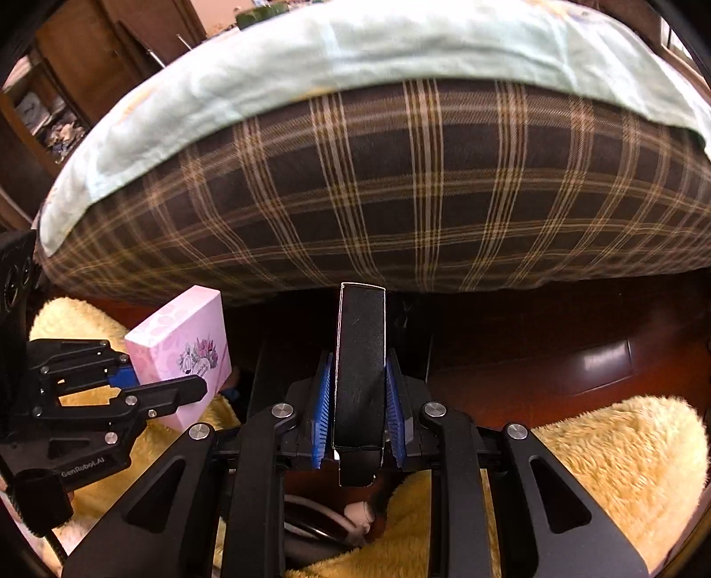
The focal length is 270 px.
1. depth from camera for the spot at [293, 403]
3.4 in.
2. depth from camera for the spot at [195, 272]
7.9 in.
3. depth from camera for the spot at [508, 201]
4.6 in.
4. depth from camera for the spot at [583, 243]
5.4 in.
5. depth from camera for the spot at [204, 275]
8.1 in.
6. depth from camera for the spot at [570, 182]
3.9 in.
